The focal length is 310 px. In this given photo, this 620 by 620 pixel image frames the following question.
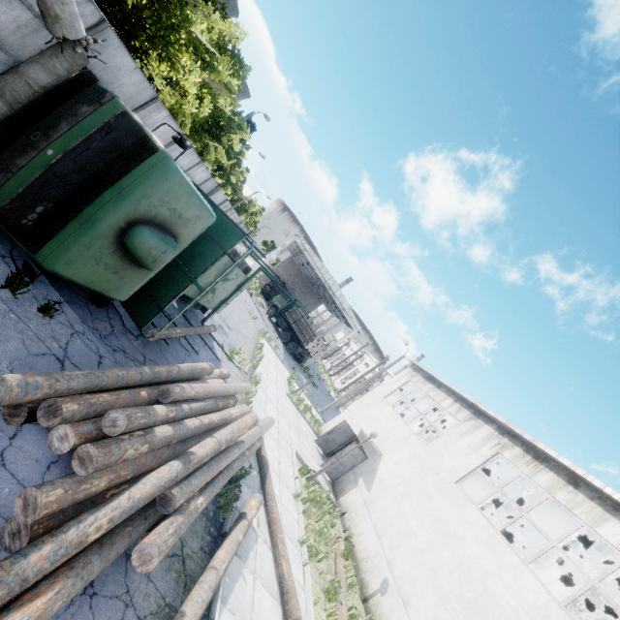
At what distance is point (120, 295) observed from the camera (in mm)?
6398

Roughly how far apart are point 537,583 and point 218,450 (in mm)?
9310

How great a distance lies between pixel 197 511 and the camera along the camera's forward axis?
4801 mm

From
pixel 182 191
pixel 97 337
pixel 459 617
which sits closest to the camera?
pixel 182 191

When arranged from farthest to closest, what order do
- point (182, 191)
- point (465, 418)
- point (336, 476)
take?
1. point (336, 476)
2. point (465, 418)
3. point (182, 191)

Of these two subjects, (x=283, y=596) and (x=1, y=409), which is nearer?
(x=1, y=409)

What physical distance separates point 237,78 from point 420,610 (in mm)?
19618

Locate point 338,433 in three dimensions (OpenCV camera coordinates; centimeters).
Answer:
(167, 720, 1806)

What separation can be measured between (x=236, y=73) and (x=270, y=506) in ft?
50.9

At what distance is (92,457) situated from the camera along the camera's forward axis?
353 cm

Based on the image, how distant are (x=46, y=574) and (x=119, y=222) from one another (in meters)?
4.75

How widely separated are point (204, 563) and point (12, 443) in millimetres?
3565

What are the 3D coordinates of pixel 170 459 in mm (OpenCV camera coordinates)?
(-2291, 2450, 5074)

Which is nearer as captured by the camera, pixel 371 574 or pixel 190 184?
pixel 190 184

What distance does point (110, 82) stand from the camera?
7.62 m

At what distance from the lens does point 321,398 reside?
3453 cm

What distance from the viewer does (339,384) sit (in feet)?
231

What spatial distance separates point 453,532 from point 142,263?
41.0ft

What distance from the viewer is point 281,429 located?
13.8 meters

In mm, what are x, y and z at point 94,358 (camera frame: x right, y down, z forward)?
(-4042, 917, 5812)

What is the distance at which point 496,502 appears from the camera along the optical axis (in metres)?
23.4

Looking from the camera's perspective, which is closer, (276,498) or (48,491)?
(48,491)

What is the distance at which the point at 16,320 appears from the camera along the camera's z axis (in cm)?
479
